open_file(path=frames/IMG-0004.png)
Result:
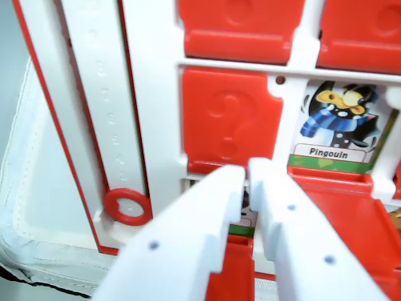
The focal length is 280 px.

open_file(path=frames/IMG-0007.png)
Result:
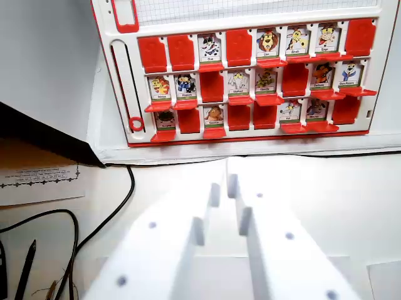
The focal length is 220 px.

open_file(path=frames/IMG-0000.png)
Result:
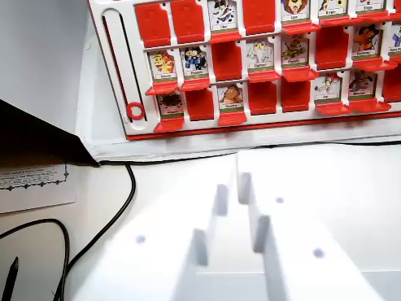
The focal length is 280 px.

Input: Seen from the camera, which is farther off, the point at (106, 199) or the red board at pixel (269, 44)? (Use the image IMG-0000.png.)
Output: The point at (106, 199)
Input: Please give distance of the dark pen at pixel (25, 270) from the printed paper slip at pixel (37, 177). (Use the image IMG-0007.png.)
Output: 116 millimeters
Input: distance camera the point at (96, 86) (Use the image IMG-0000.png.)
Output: 352 millimeters
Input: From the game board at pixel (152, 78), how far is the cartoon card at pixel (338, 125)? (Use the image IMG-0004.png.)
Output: 56 millimeters
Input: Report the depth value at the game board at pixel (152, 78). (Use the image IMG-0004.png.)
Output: 76 millimeters
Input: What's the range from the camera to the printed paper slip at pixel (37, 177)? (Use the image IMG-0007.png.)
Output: 304 millimeters
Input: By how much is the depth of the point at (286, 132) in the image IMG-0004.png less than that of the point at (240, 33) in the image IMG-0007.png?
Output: 154 millimeters
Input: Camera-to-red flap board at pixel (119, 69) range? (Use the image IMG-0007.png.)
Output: 255 millimeters
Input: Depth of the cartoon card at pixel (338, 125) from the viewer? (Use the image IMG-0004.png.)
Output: 81 millimeters
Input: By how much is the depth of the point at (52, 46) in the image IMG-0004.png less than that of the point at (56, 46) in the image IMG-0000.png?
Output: 232 millimeters
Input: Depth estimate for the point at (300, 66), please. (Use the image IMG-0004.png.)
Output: 65 millimeters
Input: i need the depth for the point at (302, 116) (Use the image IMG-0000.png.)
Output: 285 millimeters
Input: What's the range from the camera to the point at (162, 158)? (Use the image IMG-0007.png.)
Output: 299 millimeters
